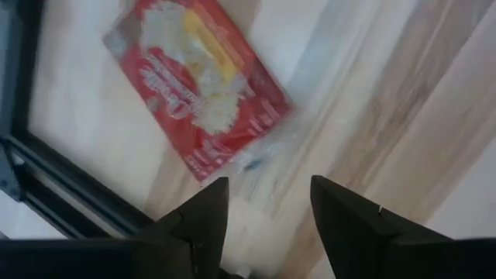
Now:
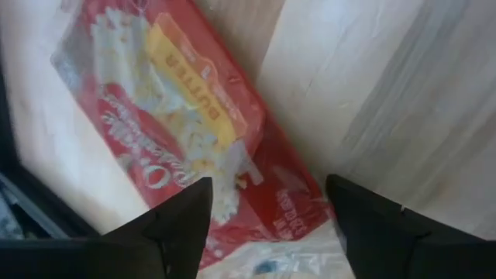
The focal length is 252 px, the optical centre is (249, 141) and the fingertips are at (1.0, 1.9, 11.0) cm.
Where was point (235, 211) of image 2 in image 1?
[236, 119]
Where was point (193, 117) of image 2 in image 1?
[209, 65]
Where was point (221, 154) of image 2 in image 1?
[226, 85]
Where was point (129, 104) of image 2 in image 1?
[165, 59]
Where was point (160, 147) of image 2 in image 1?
[185, 87]
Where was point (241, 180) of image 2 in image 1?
[241, 94]
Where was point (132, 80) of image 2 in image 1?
[170, 44]
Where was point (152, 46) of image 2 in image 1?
[188, 22]
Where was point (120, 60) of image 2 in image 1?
[163, 31]
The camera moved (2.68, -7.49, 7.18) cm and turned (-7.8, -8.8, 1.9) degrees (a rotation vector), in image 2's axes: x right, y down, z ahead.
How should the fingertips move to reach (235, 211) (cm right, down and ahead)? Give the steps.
Same point in image 1: (236, 119)
Lens distortion: small
Corrected for the turn = (236, 119) rotated by (7.8, 8.8, -1.9) degrees = (274, 83)
Parallax in y = 83 − 211 = -128 px
Pixels from centre = 83 − 141 = -58 px
Depth = (focal length × move down − pixels from centre × move ahead) ÷ parallax = (252 × (-7.49) − (-58) × 7.18) ÷ (-128) = (-1887.48 − (-416.44)) ÷ (-128) = -1471.04 ÷ (-128) = 11.5 cm
Right of the camera = (x − centre x) × depth ÷ focal length = (235 − 249) × 11.5 ÷ 252 = -0.6 cm
Down from the camera = (y − centre y) × depth ÷ focal length = (211 − 141) × 11.5 ÷ 252 = 3.2 cm
From the fingertips = (right, down, depth) − fingertips = (-0.6, 3.2, 11.5) − (1.0, 1.9, 11.0) = (-1.6, 1.3, 0.5) cm
Between the fingers? maybe
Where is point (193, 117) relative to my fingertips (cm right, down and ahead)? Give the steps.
Same point in image 1: (209, 65)
Lens distortion: small
Corrected for the turn = (209, 65) rotated by (7.8, 8.8, -1.9) degrees = (244, 28)
Parallax in y = 28 − 117 = -89 px
Pixels from centre = 28 − 141 = -113 px
Depth = (focal length × move down − pixels from centre × move ahead) ÷ parallax = (252 × (-7.49) − (-113) × 7.18) ÷ (-89) = (-1887.48 − (-811.34)) ÷ (-89) = -1076.14 ÷ (-89) = 12.1 cm
Right of the camera = (x − centre x) × depth ÷ focal length = (193 − 249) × 12.1 ÷ 252 = -2.7 cm
Down from the camera = (y − centre y) × depth ÷ focal length = (117 − 141) × 12.1 ÷ 252 = -1.2 cm
From the fingertips = (right, down, depth) − fingertips = (-2.7, -1.2, 12.1) − (1.0, 1.9, 11.0) = (-3.7, -3.1, 1.1) cm
Between the fingers? no
